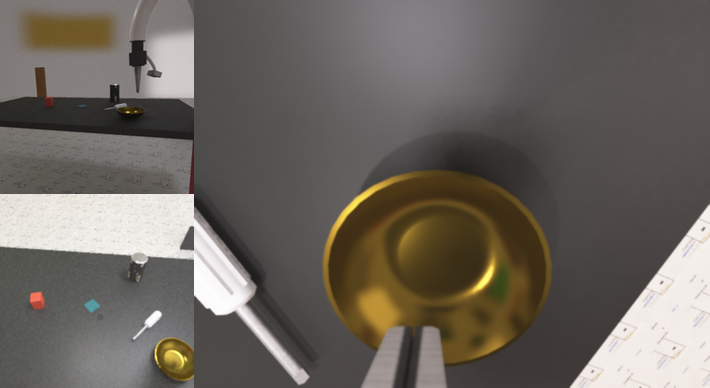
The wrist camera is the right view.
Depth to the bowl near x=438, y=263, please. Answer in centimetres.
19.6 centimetres
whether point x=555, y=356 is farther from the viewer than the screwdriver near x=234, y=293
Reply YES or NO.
YES
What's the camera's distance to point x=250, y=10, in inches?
6.0 inches
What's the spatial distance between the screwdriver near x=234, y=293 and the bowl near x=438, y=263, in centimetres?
13.0 centimetres
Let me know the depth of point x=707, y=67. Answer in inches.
6.4 inches
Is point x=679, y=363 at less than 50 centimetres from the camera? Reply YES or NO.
NO
